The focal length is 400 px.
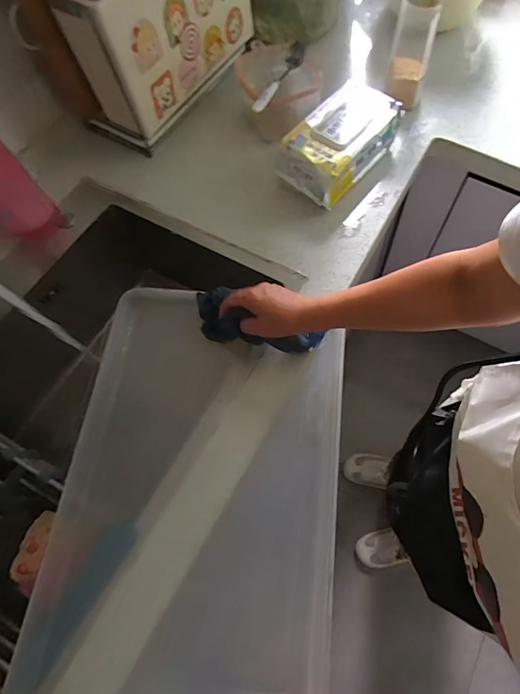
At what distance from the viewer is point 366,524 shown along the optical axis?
118.7cm

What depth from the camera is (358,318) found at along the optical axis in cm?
46.3

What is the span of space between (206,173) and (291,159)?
0.18 meters

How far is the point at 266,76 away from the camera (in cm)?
73.9

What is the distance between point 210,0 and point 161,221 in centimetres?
38.0

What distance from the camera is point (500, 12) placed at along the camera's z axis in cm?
86.8

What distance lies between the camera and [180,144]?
77.1 cm

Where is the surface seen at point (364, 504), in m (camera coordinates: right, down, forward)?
(0.348, 0.501, 1.206)

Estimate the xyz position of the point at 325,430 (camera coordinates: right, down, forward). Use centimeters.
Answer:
(10.0, 11.8, 54.7)

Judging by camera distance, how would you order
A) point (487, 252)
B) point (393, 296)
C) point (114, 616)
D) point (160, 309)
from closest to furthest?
point (487, 252)
point (393, 296)
point (114, 616)
point (160, 309)

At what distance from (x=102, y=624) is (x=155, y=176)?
68.6cm

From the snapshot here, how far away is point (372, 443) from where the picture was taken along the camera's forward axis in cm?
127.5

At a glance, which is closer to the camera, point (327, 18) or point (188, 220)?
point (188, 220)

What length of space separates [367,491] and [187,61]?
1.18 meters

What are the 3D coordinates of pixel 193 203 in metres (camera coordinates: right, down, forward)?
(-0.103, -0.248, 0.719)

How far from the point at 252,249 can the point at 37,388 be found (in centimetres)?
41.2

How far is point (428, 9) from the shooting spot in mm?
628

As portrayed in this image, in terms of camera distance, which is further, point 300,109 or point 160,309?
point 300,109

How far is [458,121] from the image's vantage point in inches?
29.71

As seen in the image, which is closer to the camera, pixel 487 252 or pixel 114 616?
pixel 487 252

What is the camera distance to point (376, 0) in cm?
105.8

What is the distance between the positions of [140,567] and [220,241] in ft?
1.59

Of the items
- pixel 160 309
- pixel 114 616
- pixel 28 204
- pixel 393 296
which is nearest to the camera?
pixel 393 296
